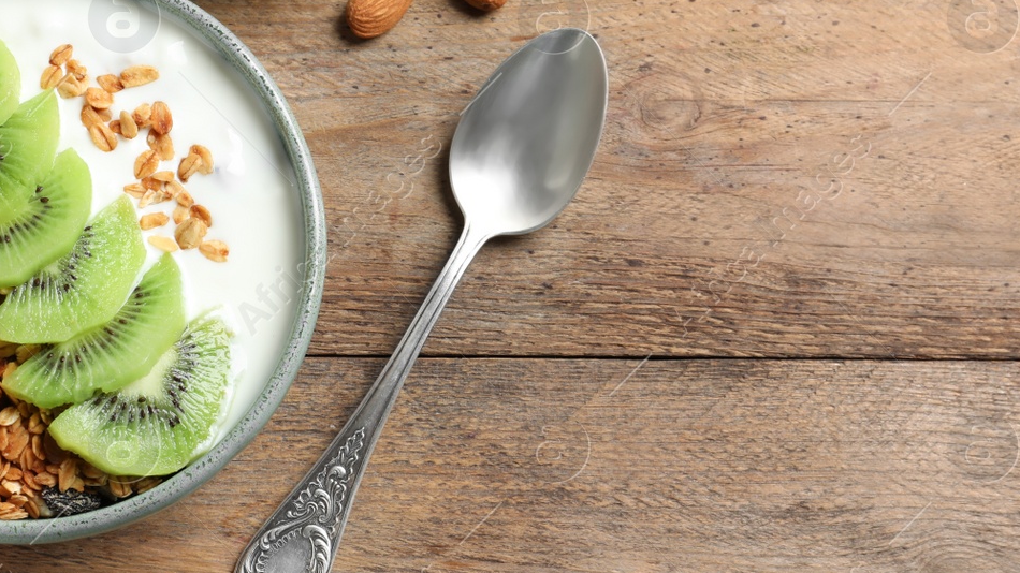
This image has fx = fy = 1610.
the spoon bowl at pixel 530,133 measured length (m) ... 0.057
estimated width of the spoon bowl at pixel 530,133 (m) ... 0.034
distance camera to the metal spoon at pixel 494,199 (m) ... 0.405
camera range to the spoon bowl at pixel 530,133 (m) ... 0.405
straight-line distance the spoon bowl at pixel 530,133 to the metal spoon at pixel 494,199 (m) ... 0.019
